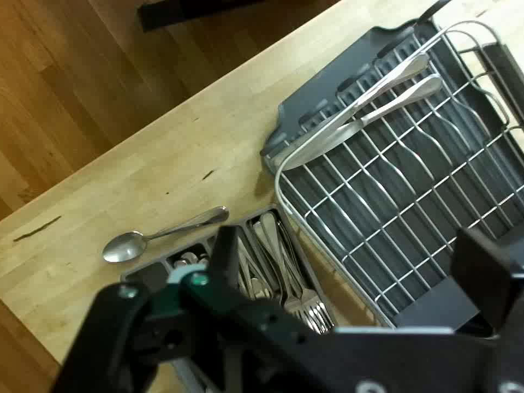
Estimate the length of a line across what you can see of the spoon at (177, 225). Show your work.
Actual span ≈ 20.0 cm
Edges: (102, 257), (223, 206)
Span in the image = √((223 − 102)² + (257 − 206)²) = 131 px
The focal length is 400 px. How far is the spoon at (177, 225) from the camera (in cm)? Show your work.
Depth = focal length × actual span ÷ span in the image = 400 × 20.0 ÷ 131 = 61.1 cm
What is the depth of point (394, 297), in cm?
61.2
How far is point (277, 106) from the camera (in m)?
0.574
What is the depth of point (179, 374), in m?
0.640
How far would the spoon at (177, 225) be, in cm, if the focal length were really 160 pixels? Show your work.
Depth = focal length × actual span ÷ span in the image = 160 × 20.0 ÷ 131 = 24.4 cm
